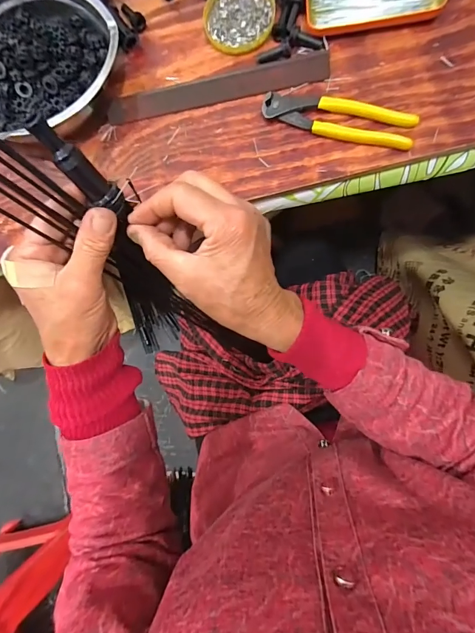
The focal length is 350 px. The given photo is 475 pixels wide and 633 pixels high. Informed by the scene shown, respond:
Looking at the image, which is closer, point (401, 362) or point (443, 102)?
point (401, 362)

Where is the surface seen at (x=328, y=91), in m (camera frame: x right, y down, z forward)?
(0.104, -0.258, 0.392)

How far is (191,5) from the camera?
422 mm

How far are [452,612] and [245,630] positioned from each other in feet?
0.341

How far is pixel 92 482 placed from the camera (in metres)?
0.297

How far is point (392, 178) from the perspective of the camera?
0.405m

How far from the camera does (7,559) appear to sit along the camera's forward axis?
1.325m

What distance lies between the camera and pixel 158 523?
330 mm

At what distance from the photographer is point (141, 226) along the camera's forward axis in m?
0.248

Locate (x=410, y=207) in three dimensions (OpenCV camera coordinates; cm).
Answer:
(50.9, -32.2, 101.8)

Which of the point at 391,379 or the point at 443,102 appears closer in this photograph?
the point at 391,379

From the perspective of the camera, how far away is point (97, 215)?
233 millimetres

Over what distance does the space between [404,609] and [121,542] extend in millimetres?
227

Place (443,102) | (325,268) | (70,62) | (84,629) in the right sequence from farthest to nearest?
1. (325,268)
2. (70,62)
3. (443,102)
4. (84,629)

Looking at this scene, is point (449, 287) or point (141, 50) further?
point (449, 287)

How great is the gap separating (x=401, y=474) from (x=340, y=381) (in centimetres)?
9.9

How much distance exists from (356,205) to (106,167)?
86.4 centimetres

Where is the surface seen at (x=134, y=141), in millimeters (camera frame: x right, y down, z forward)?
(-128, -217, 428)

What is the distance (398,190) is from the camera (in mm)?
1023

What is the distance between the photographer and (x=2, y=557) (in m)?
1.312

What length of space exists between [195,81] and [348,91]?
179 millimetres

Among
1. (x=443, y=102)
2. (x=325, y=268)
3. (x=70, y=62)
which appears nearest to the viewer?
(x=443, y=102)

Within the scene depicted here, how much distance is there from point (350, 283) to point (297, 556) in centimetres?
42.9
